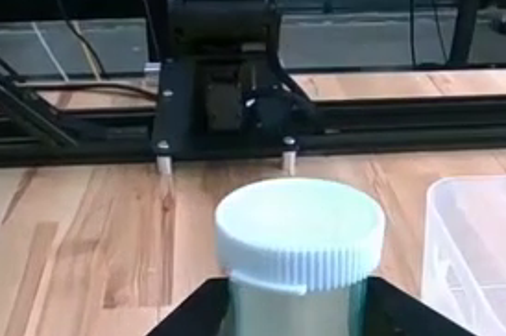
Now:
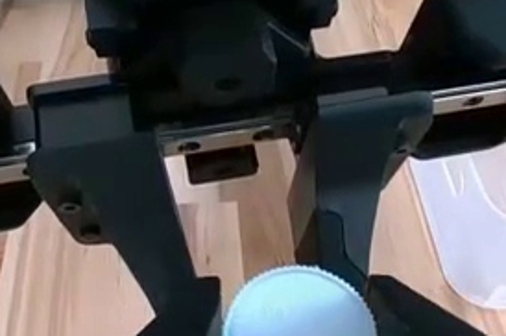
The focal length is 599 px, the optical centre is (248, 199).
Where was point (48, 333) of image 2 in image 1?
out of view
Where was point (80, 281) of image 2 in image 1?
out of view
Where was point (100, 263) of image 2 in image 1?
out of view
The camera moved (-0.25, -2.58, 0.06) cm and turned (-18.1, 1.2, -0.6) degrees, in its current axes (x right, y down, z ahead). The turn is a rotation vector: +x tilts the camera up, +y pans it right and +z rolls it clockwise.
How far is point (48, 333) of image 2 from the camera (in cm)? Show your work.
Match in image 1: out of view, so can't triangulate
Estimated depth ≈ 29.7 cm
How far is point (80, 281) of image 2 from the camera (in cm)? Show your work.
Match in image 1: out of view, so can't triangulate
Estimated depth ≈ 31.5 cm
